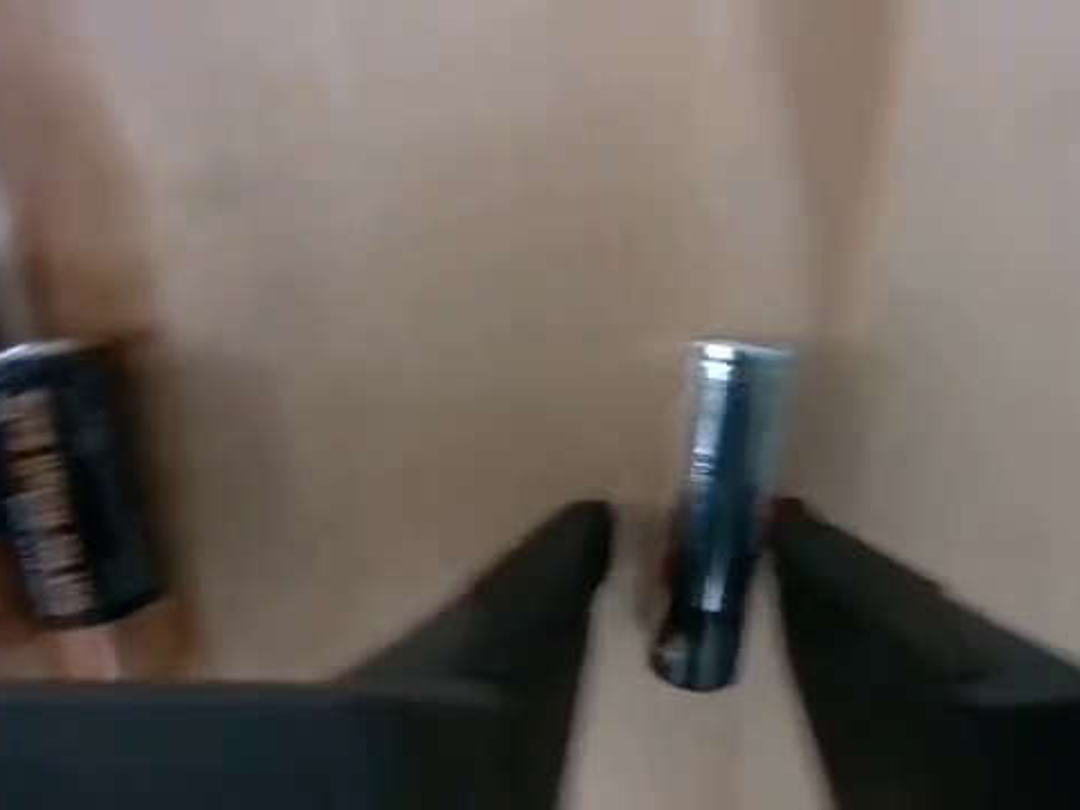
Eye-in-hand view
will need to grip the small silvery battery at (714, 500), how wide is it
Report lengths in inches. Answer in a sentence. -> The width of the small silvery battery at (714, 500) is 0.5 in.
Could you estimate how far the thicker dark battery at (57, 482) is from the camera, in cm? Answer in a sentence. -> In camera coordinates, the thicker dark battery at (57, 482) has a depth of 8.2 cm.
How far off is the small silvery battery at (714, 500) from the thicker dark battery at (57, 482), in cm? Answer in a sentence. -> A straight line from the thicker dark battery at (57, 482) to the small silvery battery at (714, 500) would be 7.6 cm long.
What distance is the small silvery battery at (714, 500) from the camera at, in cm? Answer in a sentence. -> The small silvery battery at (714, 500) appears at a camera distance of 9.0 cm.
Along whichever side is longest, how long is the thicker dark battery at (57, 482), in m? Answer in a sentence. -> The longest measurement of the thicker dark battery at (57, 482) is around 0.034 m.
